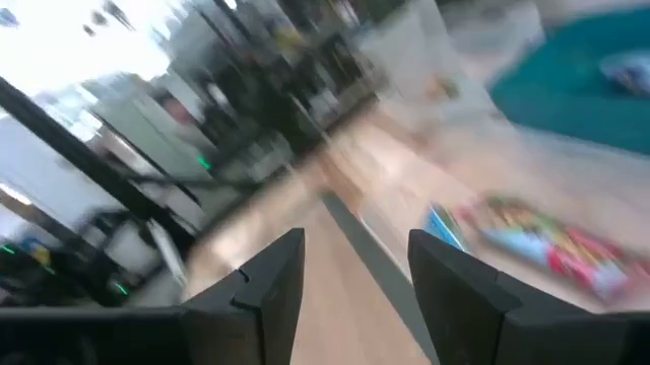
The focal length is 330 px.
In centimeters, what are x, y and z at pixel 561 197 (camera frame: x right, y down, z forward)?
(20.0, 1.2, 28.0)

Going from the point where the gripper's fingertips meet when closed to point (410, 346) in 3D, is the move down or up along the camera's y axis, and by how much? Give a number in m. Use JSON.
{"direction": "down", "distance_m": 0.114}

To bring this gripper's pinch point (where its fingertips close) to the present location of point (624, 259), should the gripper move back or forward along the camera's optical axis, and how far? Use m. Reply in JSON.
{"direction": "forward", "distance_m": 0.109}

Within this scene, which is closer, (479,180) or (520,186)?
(520,186)

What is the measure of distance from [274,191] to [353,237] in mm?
343

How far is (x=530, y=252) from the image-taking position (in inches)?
9.63

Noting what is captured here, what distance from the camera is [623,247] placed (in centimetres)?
22.3

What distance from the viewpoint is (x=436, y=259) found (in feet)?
0.275

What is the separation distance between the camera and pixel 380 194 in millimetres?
458

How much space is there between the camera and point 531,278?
0.806ft

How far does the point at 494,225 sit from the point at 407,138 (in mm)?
260

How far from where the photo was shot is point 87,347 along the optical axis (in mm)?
36

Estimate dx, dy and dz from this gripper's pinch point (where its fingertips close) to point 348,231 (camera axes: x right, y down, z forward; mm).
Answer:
(17, 45, 330)

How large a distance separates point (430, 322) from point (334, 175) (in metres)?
0.506

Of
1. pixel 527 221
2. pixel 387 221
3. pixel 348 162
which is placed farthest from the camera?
pixel 348 162

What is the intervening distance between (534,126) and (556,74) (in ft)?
0.287

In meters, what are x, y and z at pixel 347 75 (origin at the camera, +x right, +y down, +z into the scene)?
(0.104, -0.564, 1.715)

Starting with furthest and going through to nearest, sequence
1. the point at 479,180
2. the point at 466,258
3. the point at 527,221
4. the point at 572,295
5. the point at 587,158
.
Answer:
the point at 479,180 → the point at 587,158 → the point at 527,221 → the point at 572,295 → the point at 466,258

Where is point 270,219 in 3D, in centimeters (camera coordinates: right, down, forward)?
(-10.9, 6.8, 62.8)

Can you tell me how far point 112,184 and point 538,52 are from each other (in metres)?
0.771

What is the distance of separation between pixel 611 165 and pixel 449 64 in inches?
13.55

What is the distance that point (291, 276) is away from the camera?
3.25 inches

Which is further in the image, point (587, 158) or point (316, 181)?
point (316, 181)

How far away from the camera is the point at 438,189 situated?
388 millimetres

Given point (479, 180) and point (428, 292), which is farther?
point (479, 180)

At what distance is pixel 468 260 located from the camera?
0.265 feet

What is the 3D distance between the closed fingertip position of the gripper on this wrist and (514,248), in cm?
20.5
